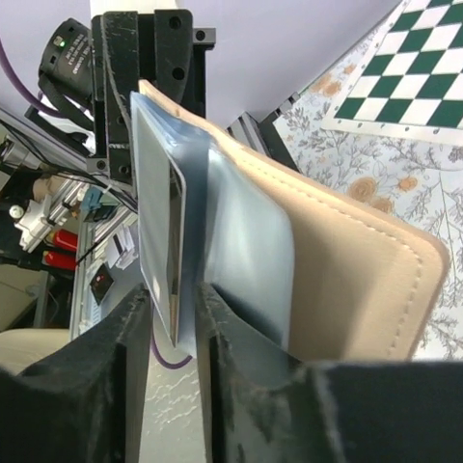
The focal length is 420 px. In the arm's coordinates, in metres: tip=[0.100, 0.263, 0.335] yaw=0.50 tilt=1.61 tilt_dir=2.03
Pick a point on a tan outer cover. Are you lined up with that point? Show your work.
Tan outer cover: at (370, 262)
Going straight down, the gripper lands at: (180, 291)
Error right in the image ≈ 0.070 m
Error up in the image ≈ -0.038 m (measured parallel to the ground, though from here the point appears above the landing spot)
Image right, in the arm's axes = (cos(yaw), sin(yaw)) = (cos(0.50), sin(0.50)) = (0.878, 0.479)
Image up, in the arm's axes = (-sin(yaw), cos(yaw)) = (-0.479, 0.878)
Move = error right × image right + error up × image up = 0.070 × (0.878, 0.479) + (-0.038) × (-0.479, 0.878) = (0.080, 0.000) m
Goal = tip + move = (0.100, 0.263) + (0.080, 0.000) = (0.180, 0.263) m
Distance to move = √(0.080² + 0.000²) = 0.080 m
Lined up (within 0.02 m)? 0.080 ≥ 0.02, so no
